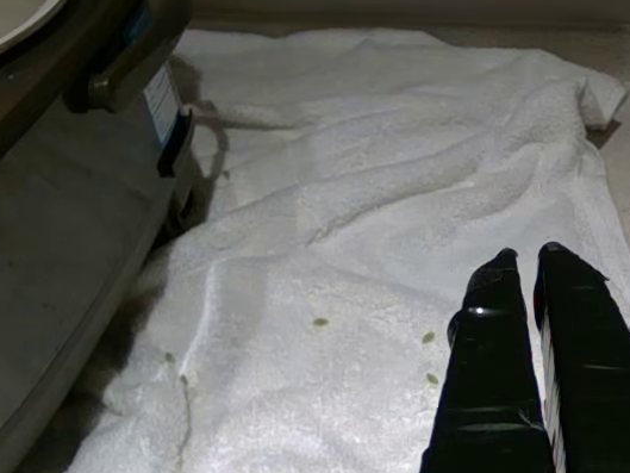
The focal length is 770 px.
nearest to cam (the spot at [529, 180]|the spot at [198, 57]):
The spot at [529, 180]
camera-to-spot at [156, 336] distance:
430 mm
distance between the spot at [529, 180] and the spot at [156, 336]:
242 mm
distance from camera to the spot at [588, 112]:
513 mm
